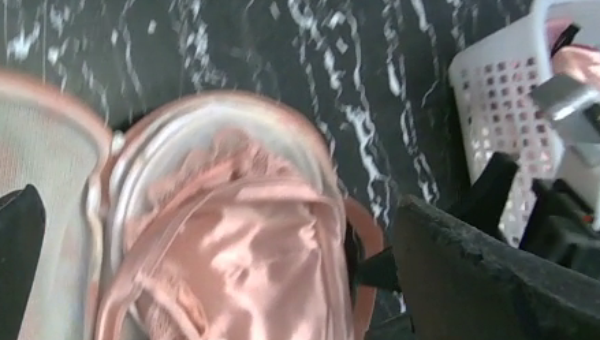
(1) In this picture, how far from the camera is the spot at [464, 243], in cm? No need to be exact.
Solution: About 11 centimeters
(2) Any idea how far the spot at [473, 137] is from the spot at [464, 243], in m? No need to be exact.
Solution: About 0.45 meters
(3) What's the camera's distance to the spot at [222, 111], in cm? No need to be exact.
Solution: About 35 centimeters
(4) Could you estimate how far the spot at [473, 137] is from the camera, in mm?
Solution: About 540 millimeters
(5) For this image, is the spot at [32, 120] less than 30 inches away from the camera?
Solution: Yes
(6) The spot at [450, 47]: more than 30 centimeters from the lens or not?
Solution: Yes
